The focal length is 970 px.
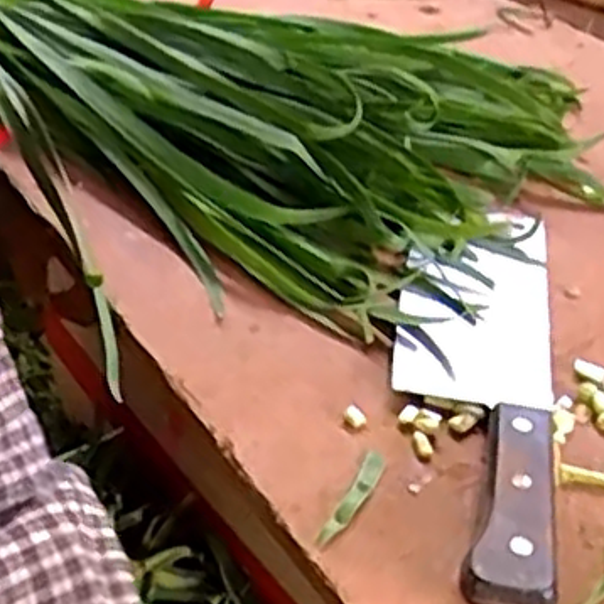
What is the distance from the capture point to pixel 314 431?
399 millimetres

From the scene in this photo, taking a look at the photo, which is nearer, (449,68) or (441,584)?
(441,584)

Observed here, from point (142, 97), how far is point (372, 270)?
0.179 meters

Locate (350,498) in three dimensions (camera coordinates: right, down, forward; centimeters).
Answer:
(1.8, 7.4, 36.9)

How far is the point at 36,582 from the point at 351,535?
12.8 centimetres

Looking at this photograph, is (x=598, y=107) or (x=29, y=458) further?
(x=598, y=107)

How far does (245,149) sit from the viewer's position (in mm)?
545

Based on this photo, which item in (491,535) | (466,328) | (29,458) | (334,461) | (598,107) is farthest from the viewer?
(598,107)

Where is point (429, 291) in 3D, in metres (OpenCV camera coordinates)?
(0.063, -0.005, 0.480)

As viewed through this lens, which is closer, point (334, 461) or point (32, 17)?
point (334, 461)

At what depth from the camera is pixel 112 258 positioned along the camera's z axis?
0.495m

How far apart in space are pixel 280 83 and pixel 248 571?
11.83 inches

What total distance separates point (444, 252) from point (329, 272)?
6.8 cm

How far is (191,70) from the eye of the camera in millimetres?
589

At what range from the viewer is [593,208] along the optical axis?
1.883 feet

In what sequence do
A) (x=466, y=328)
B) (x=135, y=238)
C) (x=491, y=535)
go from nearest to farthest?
(x=491, y=535) → (x=466, y=328) → (x=135, y=238)

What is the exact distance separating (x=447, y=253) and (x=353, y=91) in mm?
118

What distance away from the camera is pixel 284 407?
409mm

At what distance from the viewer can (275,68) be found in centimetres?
59.1

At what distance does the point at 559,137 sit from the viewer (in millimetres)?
598

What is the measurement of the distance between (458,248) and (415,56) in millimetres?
164

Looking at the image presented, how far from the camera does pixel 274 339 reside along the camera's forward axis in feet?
1.473

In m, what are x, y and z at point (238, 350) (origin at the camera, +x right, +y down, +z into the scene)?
(-0.028, 0.022, 0.442)
